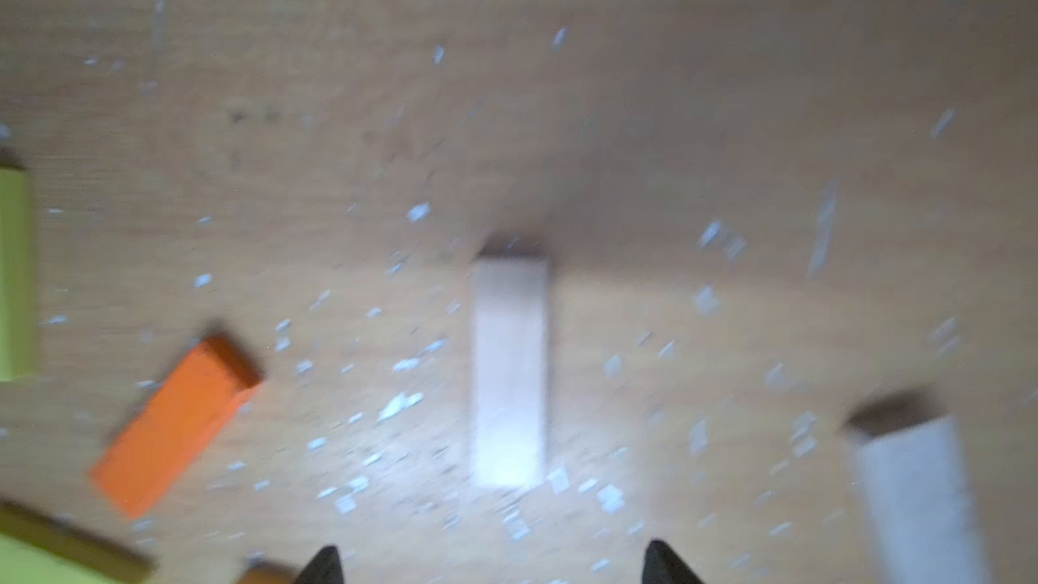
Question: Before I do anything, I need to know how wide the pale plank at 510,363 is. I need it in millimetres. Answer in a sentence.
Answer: The real-world width of the pale plank at 510,363 is close to 33 millimetres.

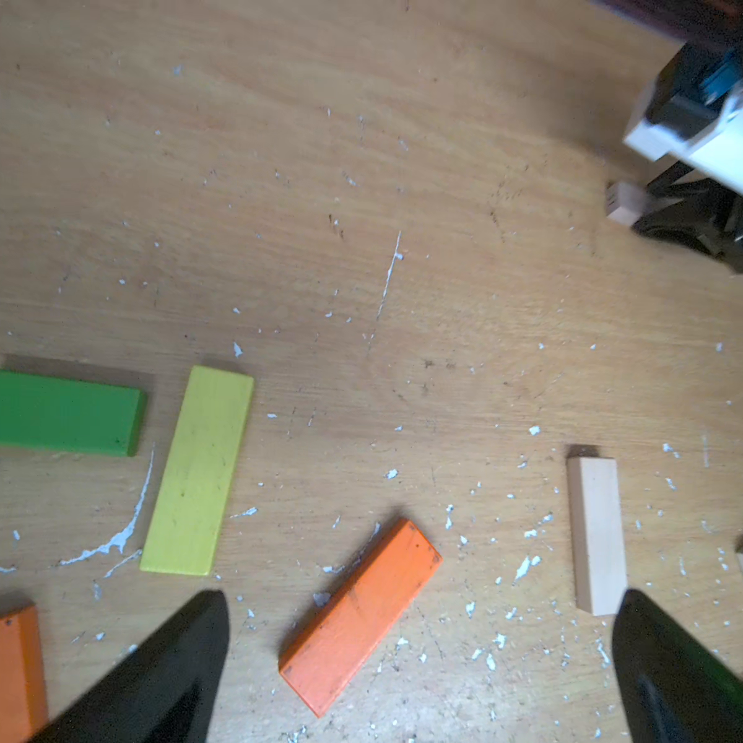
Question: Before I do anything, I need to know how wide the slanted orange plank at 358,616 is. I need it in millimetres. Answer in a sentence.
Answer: The real-world width of the slanted orange plank at 358,616 is close to 34 millimetres.

